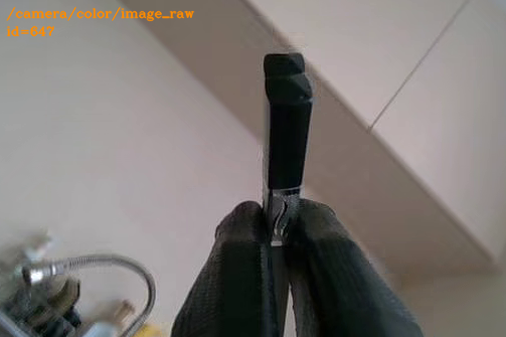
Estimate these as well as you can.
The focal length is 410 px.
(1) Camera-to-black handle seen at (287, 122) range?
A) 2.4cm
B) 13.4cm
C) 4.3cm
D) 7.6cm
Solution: D
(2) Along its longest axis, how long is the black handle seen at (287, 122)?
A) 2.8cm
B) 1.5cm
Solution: A
